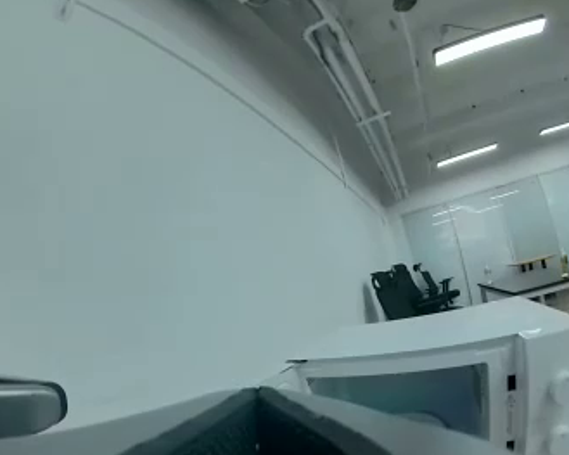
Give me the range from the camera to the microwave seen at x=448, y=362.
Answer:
0.30 m
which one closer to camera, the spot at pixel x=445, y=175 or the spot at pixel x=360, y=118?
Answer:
the spot at pixel x=360, y=118
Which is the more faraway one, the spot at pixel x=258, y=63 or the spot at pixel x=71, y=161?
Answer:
the spot at pixel x=258, y=63
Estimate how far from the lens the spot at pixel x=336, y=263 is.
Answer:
1.79 m
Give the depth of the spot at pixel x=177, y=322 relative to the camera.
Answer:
0.60 m
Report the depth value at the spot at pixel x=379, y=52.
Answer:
2.87 m
